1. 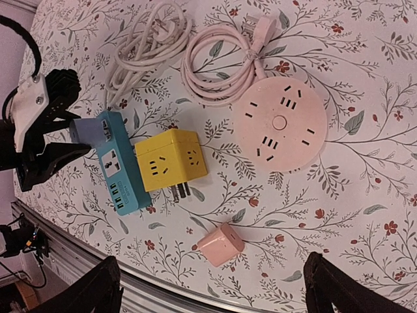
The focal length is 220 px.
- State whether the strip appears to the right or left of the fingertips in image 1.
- Left.
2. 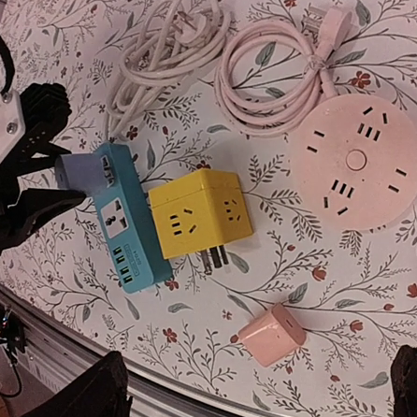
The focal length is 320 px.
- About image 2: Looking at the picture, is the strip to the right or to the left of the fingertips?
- Left.
